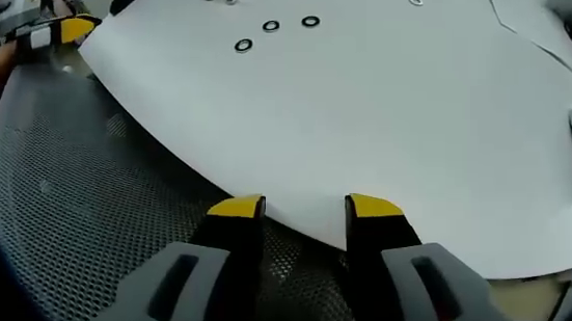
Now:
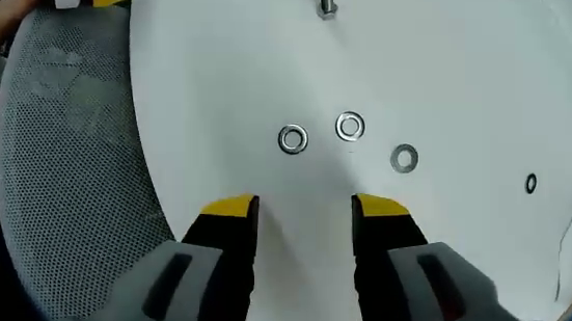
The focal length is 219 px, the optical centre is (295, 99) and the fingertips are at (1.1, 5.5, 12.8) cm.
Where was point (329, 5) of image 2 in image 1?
out of view
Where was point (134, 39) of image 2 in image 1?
[107, 81]
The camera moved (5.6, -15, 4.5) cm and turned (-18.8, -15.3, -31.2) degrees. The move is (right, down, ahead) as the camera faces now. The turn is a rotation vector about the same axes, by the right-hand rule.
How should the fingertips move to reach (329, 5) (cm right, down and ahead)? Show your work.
In image 1: out of view, so can't triangulate
Depth ≈ 15.8 cm
Right of the camera ≈ 2.6 cm
Down from the camera ≈ -7.3 cm
Offset = (right, down, depth) − fingertips = (2.6, -7.3, 15.8) − (1.1, 5.5, 12.8) = (1.5, -12.8, 3.0) cm
Would closing now pinch that exact spot? no
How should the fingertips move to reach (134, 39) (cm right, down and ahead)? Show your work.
In image 1: (107, 81)
Lens distortion: too large to triangulate
Depth ≈ 19.8 cm
Right of the camera ≈ -18.9 cm
Down from the camera ≈ -7.0 cm
Offset = (right, down, depth) − fingertips = (-18.9, -7.0, 19.8) − (1.1, 5.5, 12.8) = (-20.0, -12.5, 7.0) cm
Would closing now pinch that exact spot? no
